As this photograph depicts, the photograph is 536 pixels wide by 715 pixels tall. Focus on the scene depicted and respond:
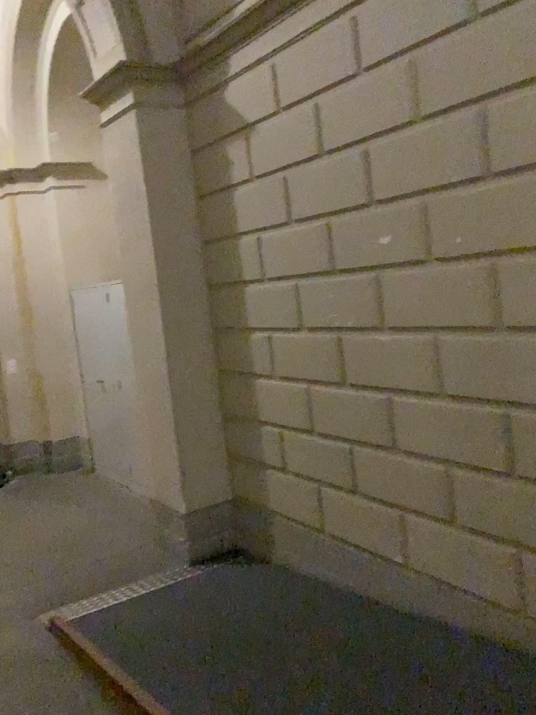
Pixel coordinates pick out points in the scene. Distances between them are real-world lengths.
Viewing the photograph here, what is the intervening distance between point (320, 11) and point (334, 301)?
1349 millimetres

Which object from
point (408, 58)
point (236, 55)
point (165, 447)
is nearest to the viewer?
point (408, 58)

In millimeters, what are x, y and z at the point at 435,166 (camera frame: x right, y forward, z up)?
(663, 2812, 753)

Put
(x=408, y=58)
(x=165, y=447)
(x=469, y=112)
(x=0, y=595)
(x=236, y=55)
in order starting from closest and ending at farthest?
1. (x=469, y=112)
2. (x=408, y=58)
3. (x=236, y=55)
4. (x=0, y=595)
5. (x=165, y=447)

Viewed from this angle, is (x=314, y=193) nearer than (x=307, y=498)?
Yes

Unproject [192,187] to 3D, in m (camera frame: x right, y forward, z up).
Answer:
(-0.48, 4.52, 1.08)

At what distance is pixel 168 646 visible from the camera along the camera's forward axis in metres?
3.39

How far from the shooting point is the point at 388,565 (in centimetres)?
346

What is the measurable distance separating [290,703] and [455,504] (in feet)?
3.35

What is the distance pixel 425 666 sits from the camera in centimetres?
279

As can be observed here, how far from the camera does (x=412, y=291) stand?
9.98 feet

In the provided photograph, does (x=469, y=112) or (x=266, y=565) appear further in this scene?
(x=266, y=565)

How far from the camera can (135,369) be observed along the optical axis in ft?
16.1

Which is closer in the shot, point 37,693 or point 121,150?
point 37,693

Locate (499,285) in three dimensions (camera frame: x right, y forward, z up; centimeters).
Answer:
(86, 264, 27)

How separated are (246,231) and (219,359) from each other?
90 cm

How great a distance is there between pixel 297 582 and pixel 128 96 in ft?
9.86

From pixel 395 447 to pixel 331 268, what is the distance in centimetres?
91

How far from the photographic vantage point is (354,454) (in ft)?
11.7

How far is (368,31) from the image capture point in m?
3.02

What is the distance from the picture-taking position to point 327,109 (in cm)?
334

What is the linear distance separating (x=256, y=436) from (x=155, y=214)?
5.06ft

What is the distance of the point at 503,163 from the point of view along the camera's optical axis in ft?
8.34
